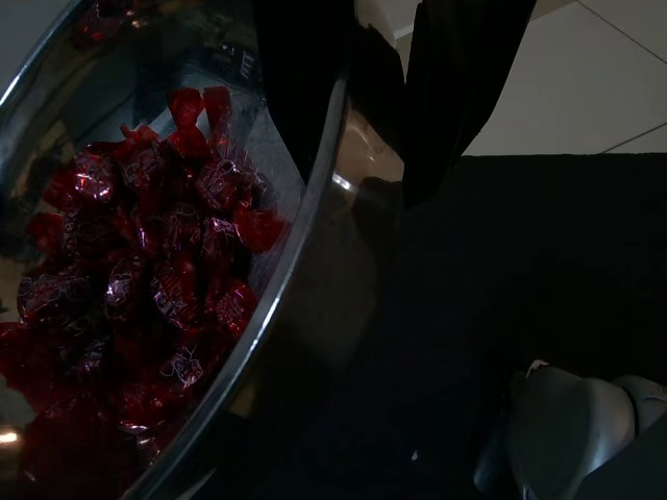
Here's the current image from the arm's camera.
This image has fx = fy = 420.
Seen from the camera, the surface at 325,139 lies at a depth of 7.2 cm.
